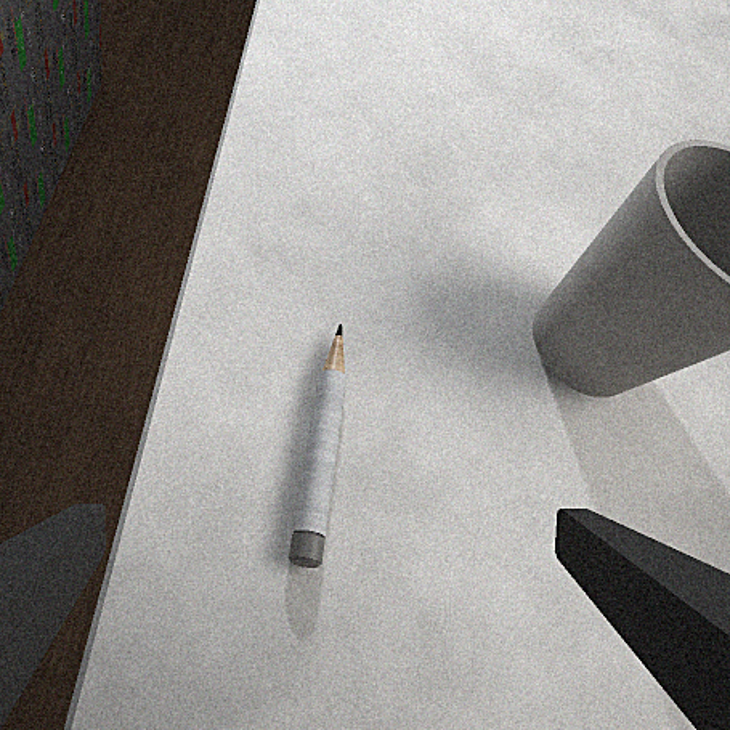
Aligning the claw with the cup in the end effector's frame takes 114 millimetres right and 57 millimetres up.
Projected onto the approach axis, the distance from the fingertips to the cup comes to 60 millimetres.
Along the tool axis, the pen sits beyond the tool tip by 61 millimetres.
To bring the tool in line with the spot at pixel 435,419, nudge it right.
